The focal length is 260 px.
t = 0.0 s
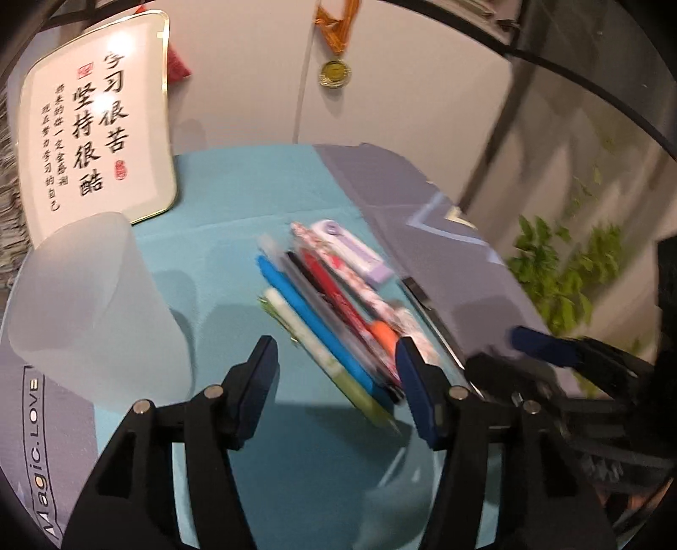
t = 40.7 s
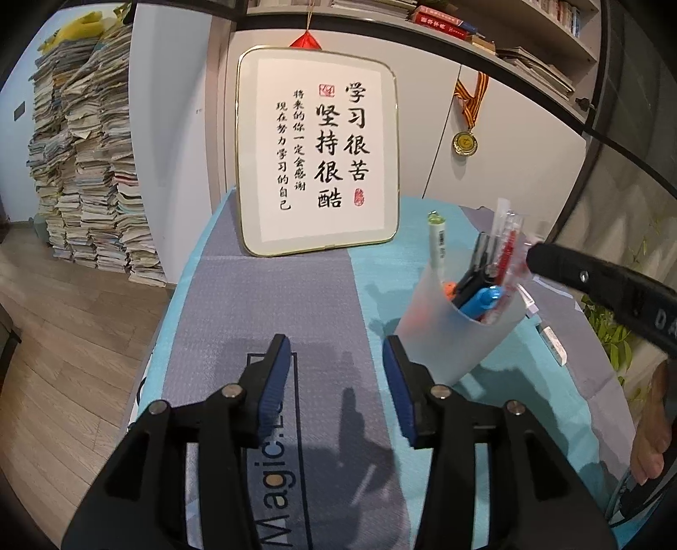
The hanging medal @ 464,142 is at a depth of 50.8 cm.
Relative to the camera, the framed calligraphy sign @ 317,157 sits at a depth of 25.5 cm.
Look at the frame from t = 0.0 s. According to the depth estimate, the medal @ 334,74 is 39.4 cm from the camera.
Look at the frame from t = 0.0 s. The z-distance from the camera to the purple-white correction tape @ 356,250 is 20.5 cm.
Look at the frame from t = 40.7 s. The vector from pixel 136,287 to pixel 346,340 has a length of 99.9 cm.
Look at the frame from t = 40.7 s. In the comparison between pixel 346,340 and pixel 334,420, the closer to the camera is pixel 334,420.
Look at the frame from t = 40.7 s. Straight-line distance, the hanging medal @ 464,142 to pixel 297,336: 58.2 cm.
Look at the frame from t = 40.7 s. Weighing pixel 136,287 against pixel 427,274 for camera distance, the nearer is pixel 427,274.
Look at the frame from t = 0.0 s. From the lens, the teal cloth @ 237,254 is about 19.8 cm away.
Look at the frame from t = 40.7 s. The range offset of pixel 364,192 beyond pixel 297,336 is 8.1 cm.
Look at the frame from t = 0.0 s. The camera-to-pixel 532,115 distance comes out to 47.1 cm.
